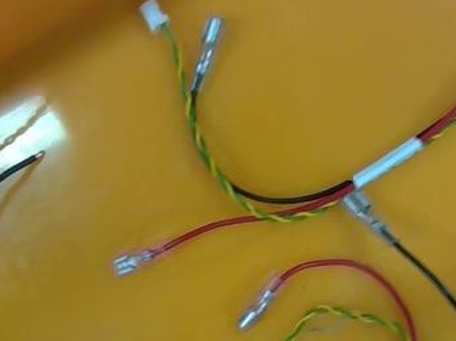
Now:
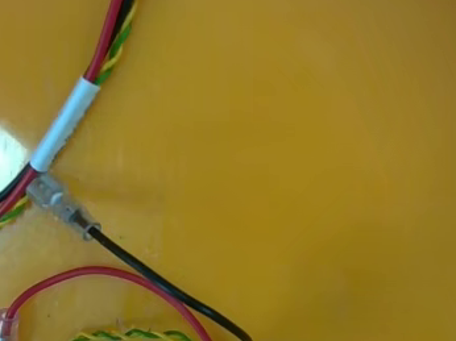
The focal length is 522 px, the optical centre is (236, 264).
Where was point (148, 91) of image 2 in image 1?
[449, 160]
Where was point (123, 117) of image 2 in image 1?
[424, 171]
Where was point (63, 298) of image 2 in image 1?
[322, 277]
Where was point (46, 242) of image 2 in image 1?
[330, 236]
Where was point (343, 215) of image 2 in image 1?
out of view
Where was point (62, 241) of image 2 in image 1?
[342, 238]
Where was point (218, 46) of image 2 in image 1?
out of view
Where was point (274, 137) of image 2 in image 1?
out of view
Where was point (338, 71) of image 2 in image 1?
out of view
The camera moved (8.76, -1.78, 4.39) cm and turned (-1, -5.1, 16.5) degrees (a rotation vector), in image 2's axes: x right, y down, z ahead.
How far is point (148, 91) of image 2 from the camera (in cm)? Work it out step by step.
Same point in image 1: (449, 160)
Lens distortion: small
With the camera's turn undone = (449, 160) rotated by (1, 5.1, -16.5) degrees = (464, 81)
Shift in x = 464 - 148 = 316 px
Pixels from centre = 464 - 236 = 228 px
Depth = (focal length · move right - pixels from centre · move ahead) / shift = (522 · 8.76 - 228 · 4.39) / 316 = (4572.72 - 1000.92) / 316 = 3571.8 / 316 = 11.3 cm
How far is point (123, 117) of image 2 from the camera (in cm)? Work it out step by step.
Same point in image 1: (424, 171)
Lens distortion: small
With the camera's turn undone = (424, 171) rotated by (1, 5.1, -16.5) degrees = (441, 100)
Shift in x = 441 - 123 = 318 px
Pixels from centre = 441 - 236 = 205 px
Depth = (focal length · move right - pixels from centre · move ahead) / shift = (522 · 8.76 - 205 · 4.39) / 318 = (4572.72 - 899.95) / 318 = 3672.77 / 318 = 11.5 cm
